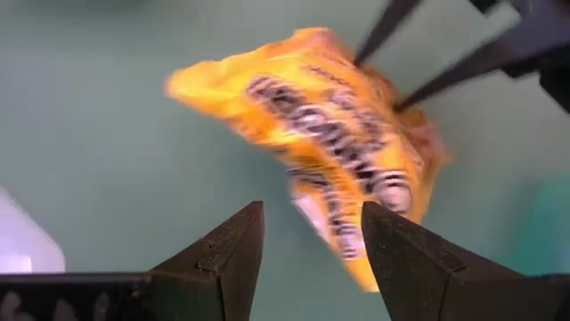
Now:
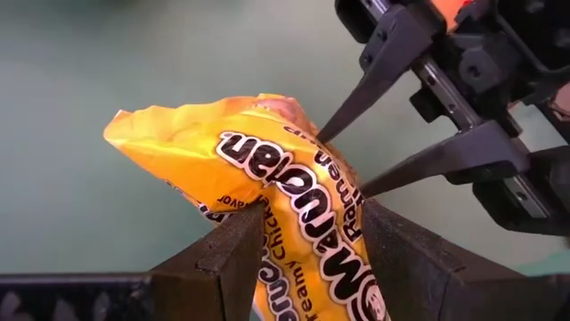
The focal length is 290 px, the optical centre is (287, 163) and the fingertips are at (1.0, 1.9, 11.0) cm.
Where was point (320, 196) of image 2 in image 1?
[335, 125]
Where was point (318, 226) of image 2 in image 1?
[342, 148]
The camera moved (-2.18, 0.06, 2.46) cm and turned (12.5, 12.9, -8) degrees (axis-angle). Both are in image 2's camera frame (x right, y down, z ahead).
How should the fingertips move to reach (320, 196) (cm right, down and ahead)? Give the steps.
Match in image 1: (335, 125)
Lens distortion: small
Corrected for the turn = (335, 125) rotated by (-12.5, -12.9, 8) degrees = (269, 191)
Disparity in x = 269 - 320 = -51 px
Pixels from centre = 269 - 287 = -18 px
Depth = (focal length × move right - pixels from centre × move ahead) / disparity = (290 × (-2.18) - (-18) × 2.46) / (-51) = (-632.2 - (-44.28)) / (-51) = -587.92 / (-51) = 11.5 cm
Right of the camera = (x - centre x) × depth / focal length = (320 - 287) × 11.5 / 290 = 1.3 cm
Down from the camera = (y - centre y) × depth / focal length = (196 - 163) × 11.5 / 290 = 1.3 cm
Offset = (right, down, depth) - fingertips = (1.3, 1.3, 11.5) - (1.0, 1.9, 11.0) = (0.3, -0.6, 0.5) cm
Between the fingers? maybe
